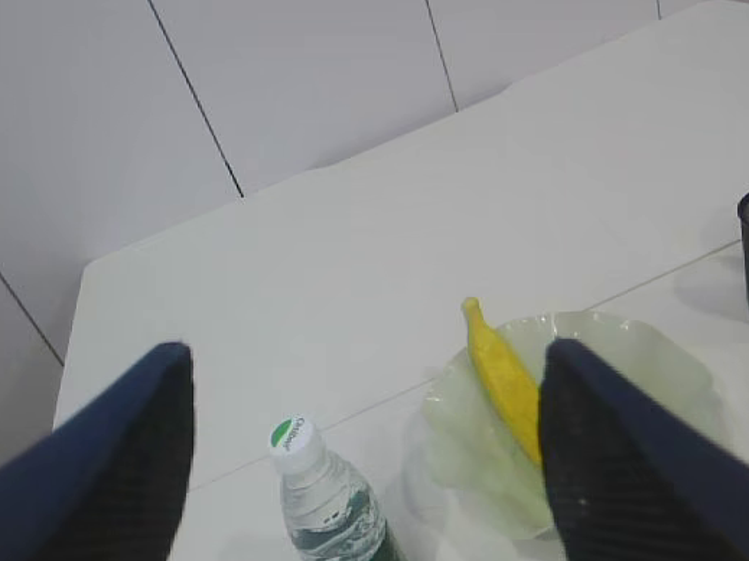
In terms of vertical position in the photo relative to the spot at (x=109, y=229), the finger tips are further down.
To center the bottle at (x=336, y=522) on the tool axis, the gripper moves 1.3 cm to the left and 26.1 cm down.
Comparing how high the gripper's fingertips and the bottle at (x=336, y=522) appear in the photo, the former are higher.
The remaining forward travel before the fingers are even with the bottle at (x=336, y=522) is 23.3 cm.
